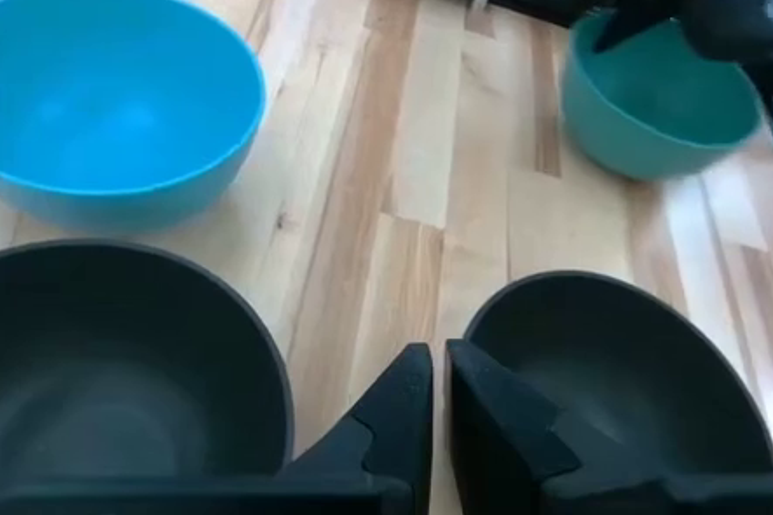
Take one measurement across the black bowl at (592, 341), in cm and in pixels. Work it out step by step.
Physical size: about 13.7 cm
Edge pixels: (504, 289), (772, 454)
Size in the image = sqrt((772 - 504)^2 + (454 - 289)^2) = 315 px
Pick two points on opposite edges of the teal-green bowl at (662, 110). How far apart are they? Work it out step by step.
Physical size: about 13.8 cm
Edge pixels: (563, 88), (758, 114)
Size in the image = sqrt((758 - 563)^2 + (114 - 88)^2) = 197 px
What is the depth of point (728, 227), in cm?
44.5
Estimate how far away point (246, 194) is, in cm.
34.6
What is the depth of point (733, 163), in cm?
49.7
